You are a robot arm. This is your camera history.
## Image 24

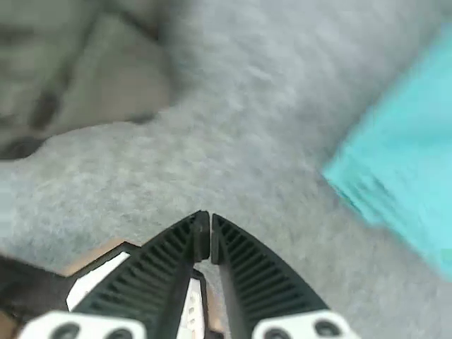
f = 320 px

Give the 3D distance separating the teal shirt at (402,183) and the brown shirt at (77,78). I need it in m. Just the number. 0.211
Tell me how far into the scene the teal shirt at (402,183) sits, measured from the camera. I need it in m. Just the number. 0.194
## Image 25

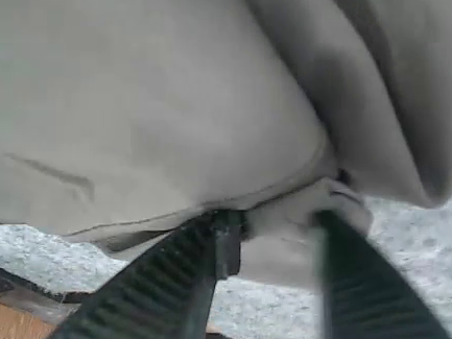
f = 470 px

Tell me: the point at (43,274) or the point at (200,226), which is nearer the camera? point at (200,226)
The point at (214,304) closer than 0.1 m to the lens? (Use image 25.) No.
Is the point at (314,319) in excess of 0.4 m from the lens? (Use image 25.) No.
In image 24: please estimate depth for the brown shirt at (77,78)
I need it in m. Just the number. 0.200
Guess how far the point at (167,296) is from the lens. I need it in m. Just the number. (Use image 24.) 0.087
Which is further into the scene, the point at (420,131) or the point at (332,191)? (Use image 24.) point at (332,191)
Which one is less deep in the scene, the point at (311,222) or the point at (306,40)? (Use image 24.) point at (306,40)
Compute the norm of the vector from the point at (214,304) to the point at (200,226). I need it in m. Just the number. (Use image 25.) 0.127
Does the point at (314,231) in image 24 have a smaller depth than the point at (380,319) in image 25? No.
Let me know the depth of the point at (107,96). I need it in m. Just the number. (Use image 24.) 0.204
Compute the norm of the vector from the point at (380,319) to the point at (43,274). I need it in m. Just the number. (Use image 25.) 0.203
